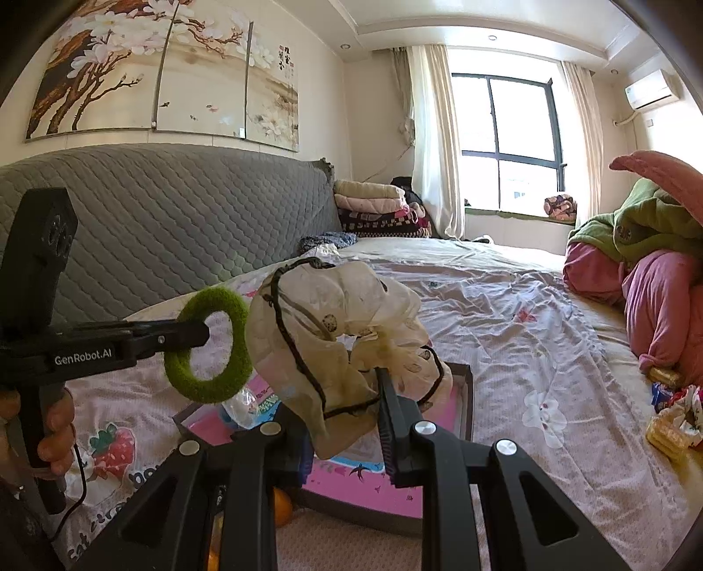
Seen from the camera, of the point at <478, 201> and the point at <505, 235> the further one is the point at <478, 201>.
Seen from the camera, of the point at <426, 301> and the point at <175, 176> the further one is the point at <175, 176>.
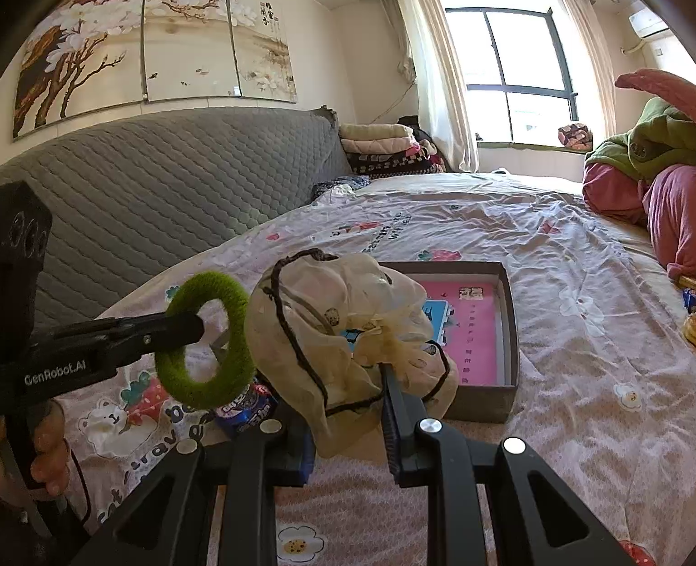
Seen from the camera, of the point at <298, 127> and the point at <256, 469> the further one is the point at <298, 127>.
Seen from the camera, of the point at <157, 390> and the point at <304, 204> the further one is the point at <304, 204>.
